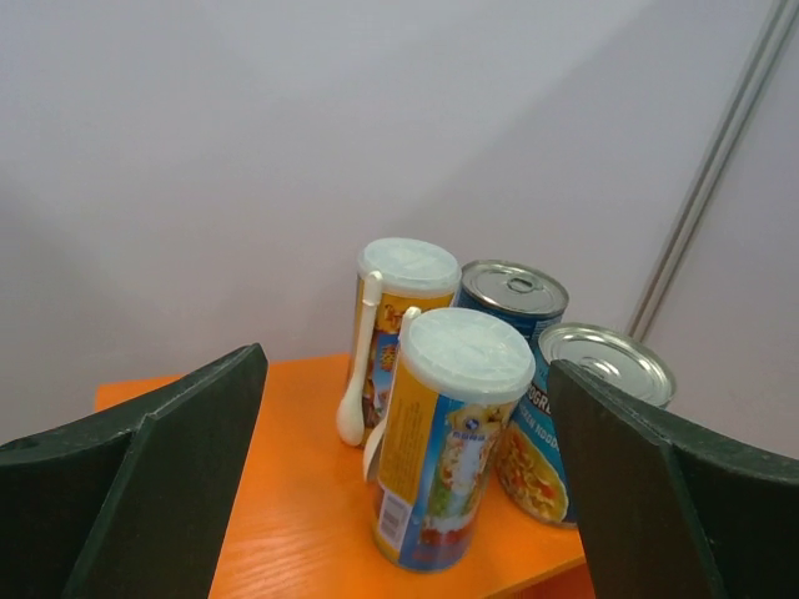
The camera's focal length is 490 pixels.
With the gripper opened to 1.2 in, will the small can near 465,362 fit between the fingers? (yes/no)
No.

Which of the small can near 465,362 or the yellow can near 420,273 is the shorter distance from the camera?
The small can.

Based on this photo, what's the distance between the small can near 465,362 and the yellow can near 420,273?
3.4 in.

